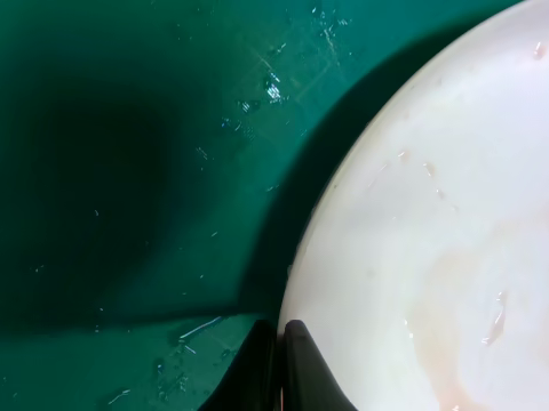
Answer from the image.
fingertips to the white plate seen at (484, 228) under 10 cm? Answer: Yes
